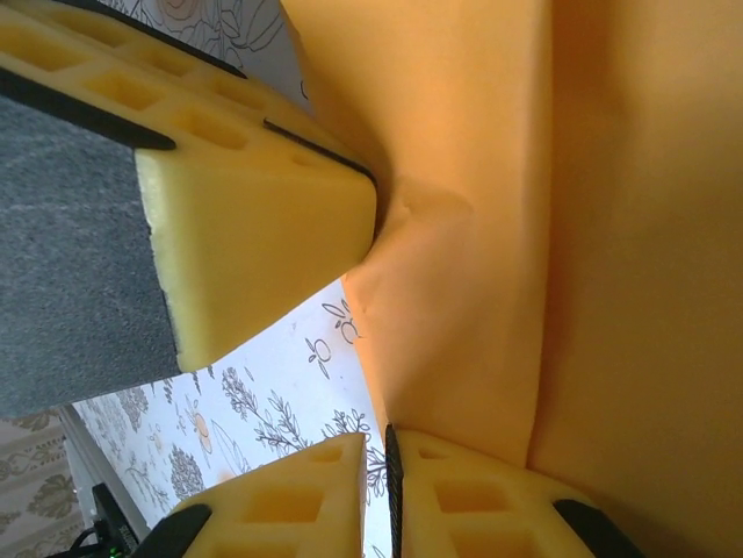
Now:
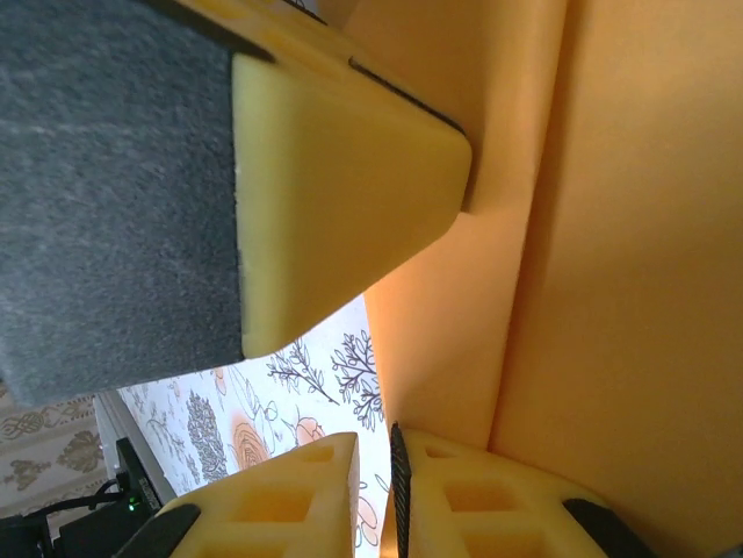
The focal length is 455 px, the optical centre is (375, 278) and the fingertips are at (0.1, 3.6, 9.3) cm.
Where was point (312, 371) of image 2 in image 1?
[303, 441]
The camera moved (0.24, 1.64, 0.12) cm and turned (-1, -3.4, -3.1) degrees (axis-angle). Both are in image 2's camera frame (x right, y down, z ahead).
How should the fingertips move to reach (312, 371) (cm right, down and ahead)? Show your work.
In image 1: (303, 441)
Lens distortion: small
With the camera's turn undone = (303, 441) rotated by (1, 3.4, 3.1) degrees = (322, 427)
Shift in y = 427 - 371 = 56 px
Pixels from centre = 427 - 278 = 149 px
Depth = (focal length * move down - pixels from centre * move ahead) / shift = (455 * 1.64 - 149 * 0.12) / 56 = (746.2 - 17.88) / 56 = 728.32 / 56 = 13.0 cm
Right of the camera = (x - centre x) * depth / focal length = (312 - 375) * 13.0 / 455 = -1.8 cm
Down from the camera = (y - centre y) * depth / focal length = (371 - 278) * 13.0 / 455 = 2.7 cm
From the fingertips = (right, down, depth) - fingertips = (-1.8, 2.7, 13.0) - (0.1, 3.6, 9.3) = (-1.9, -0.9, 3.7) cm
Would the fingertips close on that exact spot? no
